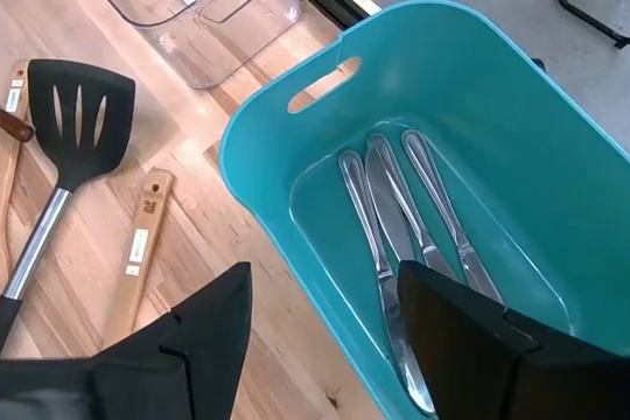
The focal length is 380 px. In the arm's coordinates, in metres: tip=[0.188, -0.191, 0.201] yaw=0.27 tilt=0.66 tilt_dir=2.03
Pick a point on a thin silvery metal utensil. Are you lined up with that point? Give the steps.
Thin silvery metal utensil: at (432, 181)
Spot straight below the gripper: (345, 306)
Error right in the picture ≈ 0.078 m
Error up in the picture ≈ 0.104 m
Picture right, in the arm's axes = (cos(yaw), sin(yaw)) = (cos(0.27), sin(0.27)) = (0.964, 0.267)
Picture up, in the arm's axes = (-sin(yaw), cos(yaw)) = (-0.267, 0.964)
Move = error right × picture right + error up × picture up = 0.078 × (0.964, 0.267) + 0.104 × (-0.267, 0.964) = (0.047, 0.121) m
New position = tip + move = (0.188, -0.191) + (0.047, 0.121) = (0.235, -0.070) m
Distance to move = √(0.047² + 0.121²) = 0.130 m
Lined up (within 0.02 m)? 0.130 ≥ 0.02, so no
